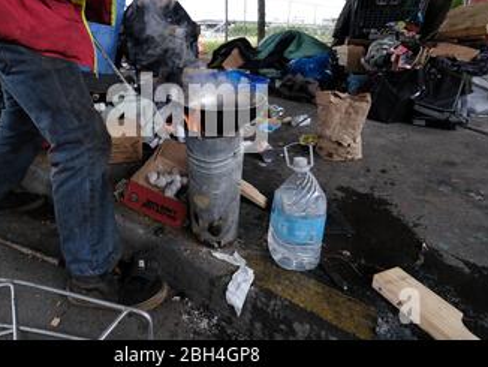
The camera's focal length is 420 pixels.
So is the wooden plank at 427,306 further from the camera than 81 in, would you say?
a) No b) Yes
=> a) No
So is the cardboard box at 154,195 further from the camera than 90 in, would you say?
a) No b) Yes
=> a) No
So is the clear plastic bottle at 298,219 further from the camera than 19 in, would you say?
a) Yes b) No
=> a) Yes
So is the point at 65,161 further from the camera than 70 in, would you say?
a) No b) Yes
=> a) No
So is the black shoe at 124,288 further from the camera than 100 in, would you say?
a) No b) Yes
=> a) No
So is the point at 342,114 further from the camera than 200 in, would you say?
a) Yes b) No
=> b) No
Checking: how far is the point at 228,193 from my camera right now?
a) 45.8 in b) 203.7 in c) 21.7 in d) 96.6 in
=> a) 45.8 in
